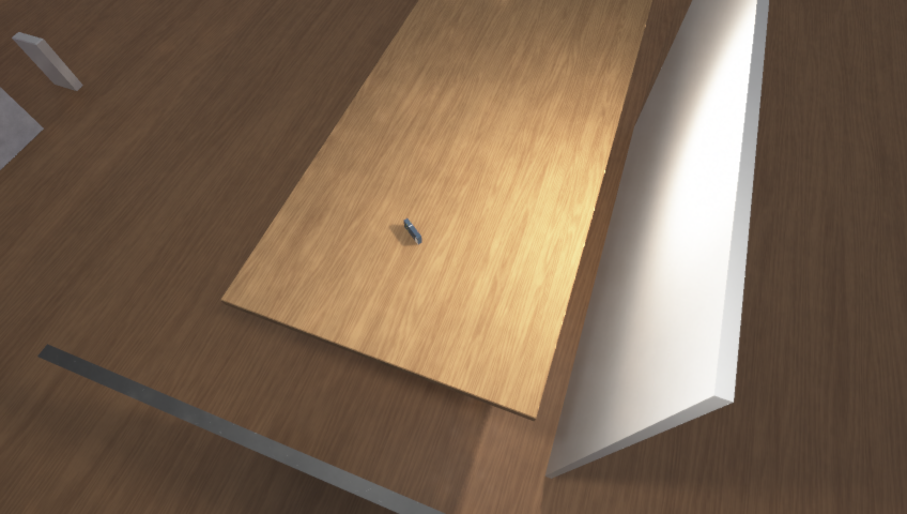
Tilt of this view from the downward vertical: 29°
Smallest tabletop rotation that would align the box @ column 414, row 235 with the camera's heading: 35°
